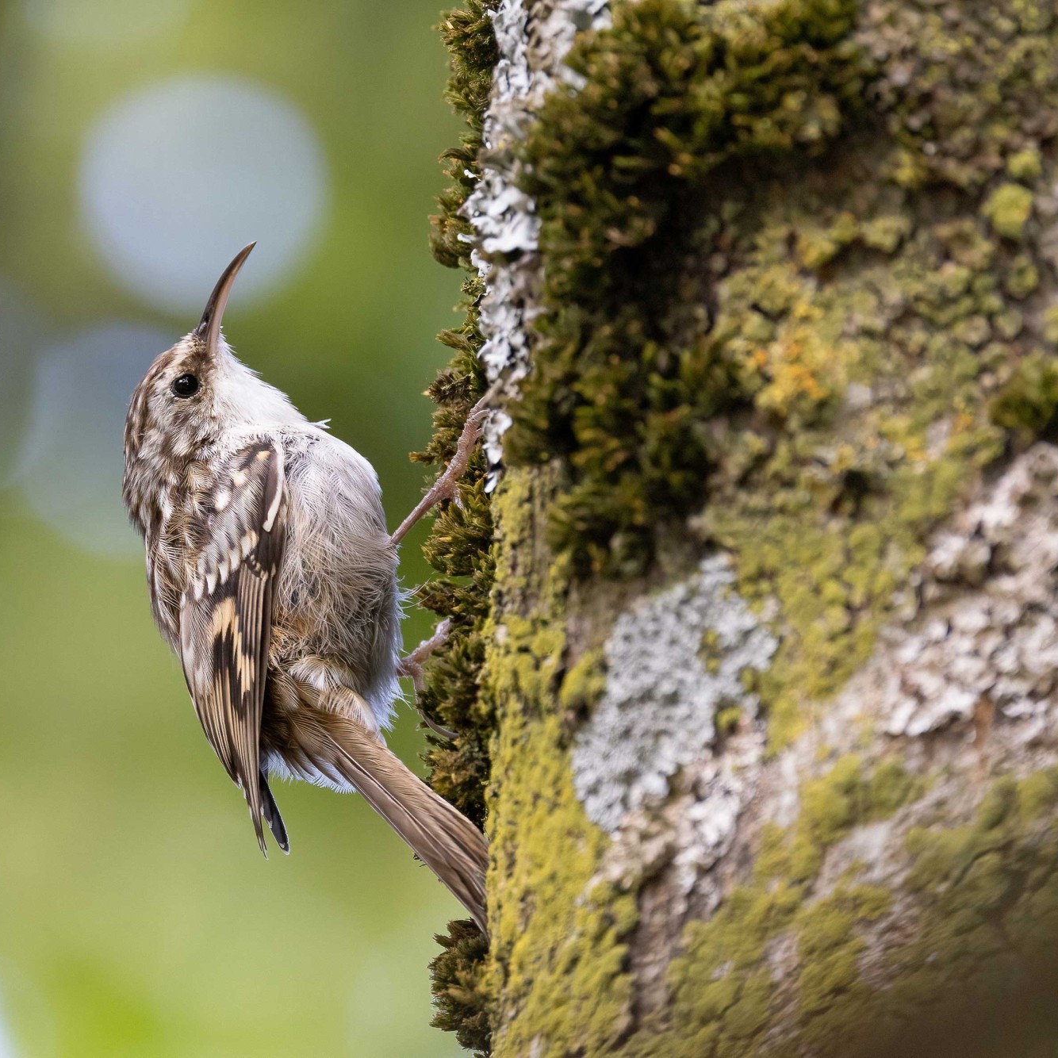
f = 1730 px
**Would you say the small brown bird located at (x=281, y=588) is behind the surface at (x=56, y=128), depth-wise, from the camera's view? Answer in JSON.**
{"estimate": false}

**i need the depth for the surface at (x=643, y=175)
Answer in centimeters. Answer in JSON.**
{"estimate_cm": 15.2}

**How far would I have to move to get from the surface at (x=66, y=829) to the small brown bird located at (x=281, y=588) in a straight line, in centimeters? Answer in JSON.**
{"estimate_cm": 7.7}

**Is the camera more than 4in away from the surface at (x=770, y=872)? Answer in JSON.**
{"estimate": true}

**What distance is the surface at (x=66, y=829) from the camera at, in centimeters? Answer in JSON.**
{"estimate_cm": 31.7}

